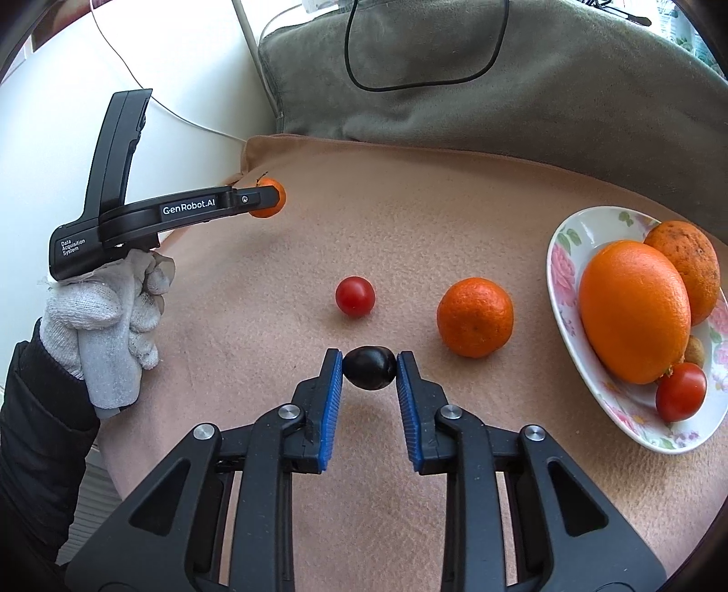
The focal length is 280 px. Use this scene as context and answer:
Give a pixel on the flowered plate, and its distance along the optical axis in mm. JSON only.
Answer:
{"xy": [563, 255], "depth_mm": 138}

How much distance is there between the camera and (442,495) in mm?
97

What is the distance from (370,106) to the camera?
11.18 inches

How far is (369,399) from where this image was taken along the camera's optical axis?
139mm

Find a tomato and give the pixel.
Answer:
(681,390)

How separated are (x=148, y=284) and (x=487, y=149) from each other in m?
0.311

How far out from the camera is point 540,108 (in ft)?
0.542

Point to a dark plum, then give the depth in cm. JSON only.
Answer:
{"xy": [370, 366], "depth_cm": 11.6}

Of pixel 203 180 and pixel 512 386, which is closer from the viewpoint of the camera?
pixel 512 386

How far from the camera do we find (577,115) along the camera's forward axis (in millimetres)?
149

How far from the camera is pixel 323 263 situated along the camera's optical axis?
0.215m

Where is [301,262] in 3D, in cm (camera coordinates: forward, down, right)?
(22.1, -2.0, -5.2)

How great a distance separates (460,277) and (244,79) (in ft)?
1.366

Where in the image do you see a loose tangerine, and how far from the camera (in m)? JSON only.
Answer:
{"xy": [475, 316], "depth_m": 0.123}

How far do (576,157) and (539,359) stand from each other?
0.192 metres

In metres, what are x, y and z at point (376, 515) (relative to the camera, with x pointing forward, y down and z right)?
(0.097, 0.104, 0.005)

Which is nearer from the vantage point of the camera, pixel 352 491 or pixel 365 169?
pixel 352 491

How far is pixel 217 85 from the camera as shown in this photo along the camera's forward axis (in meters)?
0.282

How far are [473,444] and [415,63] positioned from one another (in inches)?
11.67

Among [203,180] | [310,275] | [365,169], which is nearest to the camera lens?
[310,275]

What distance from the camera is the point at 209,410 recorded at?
15.0cm
